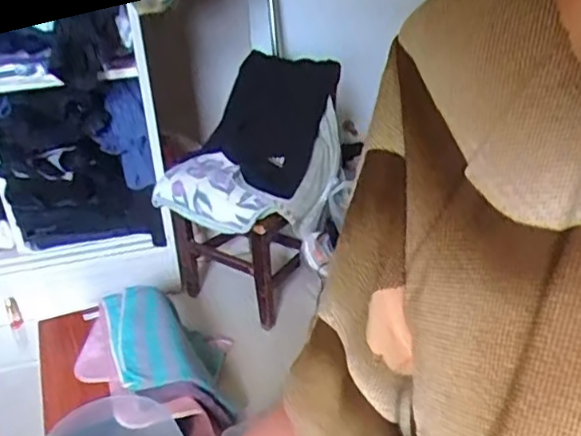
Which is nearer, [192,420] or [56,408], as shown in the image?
[192,420]

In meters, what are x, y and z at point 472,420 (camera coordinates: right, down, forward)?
(0.053, 0.058, 0.179)

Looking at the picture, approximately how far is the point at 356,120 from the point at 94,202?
1.036 metres

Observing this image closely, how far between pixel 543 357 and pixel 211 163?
1.582 metres

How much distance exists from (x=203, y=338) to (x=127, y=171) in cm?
55.4

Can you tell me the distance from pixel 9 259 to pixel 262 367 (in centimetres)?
78.8

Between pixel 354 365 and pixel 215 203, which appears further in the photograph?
pixel 215 203

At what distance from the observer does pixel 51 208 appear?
1.773 m

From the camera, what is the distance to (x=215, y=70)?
217.0 centimetres

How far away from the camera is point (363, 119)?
7.852 feet

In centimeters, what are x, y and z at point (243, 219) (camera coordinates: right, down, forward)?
(-11.3, 0.5, 147.1)

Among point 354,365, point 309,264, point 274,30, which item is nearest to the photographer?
point 354,365

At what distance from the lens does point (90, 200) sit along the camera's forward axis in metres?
1.815

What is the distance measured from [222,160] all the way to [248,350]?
1.699 ft

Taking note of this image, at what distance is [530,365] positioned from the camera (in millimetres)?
158

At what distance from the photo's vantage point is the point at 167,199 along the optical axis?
1.629m

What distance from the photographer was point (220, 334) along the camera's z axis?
163.0 centimetres

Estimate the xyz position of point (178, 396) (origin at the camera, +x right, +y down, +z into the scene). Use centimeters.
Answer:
(-20.9, 33.3, 115.5)

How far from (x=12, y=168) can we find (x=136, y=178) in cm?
33.0

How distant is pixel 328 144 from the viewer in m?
1.693

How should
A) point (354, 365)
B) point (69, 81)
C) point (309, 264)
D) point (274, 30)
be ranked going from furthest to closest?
1. point (274, 30)
2. point (309, 264)
3. point (69, 81)
4. point (354, 365)

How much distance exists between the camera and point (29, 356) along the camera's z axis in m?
1.763

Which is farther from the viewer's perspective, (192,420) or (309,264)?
(309,264)
